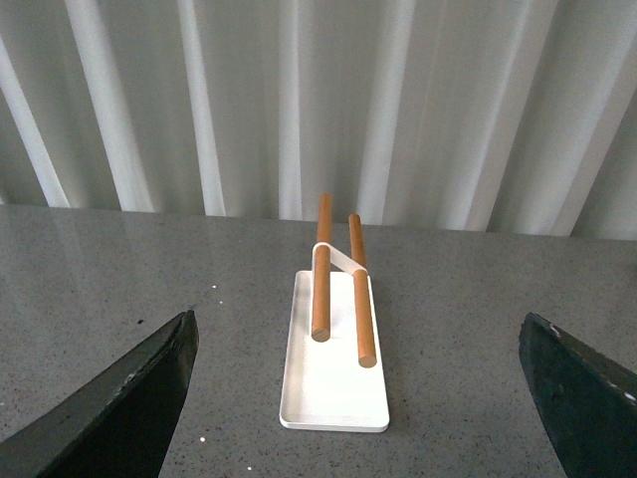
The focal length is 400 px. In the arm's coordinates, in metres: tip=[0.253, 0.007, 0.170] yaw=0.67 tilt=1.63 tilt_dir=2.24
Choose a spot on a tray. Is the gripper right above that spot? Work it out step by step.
Tray: pixel (333, 384)
Spot straight below the gripper: below the image
Error right in the image ≈ 0.016 m
Error up in the image ≈ 0.230 m
Image right, in the arm's axes = (cos(yaw), sin(yaw)) = (cos(0.67), sin(0.67)) = (0.784, 0.621)
Image up, in the arm's axes = (-sin(yaw), cos(yaw)) = (-0.621, 0.784)
Move = error right * image right + error up * image up = 0.016 * (0.784, 0.621) + 0.230 * (-0.621, 0.784) = (-0.130, 0.190) m
Goal = tip + move = (0.253, 0.007) + (-0.130, 0.190) = (0.123, 0.197) m
Length of the move = sqrt((-0.130)^2 + 0.190^2) = 0.230 m
Lined up (within 0.02 m)? 0.230 >= 0.02, so no
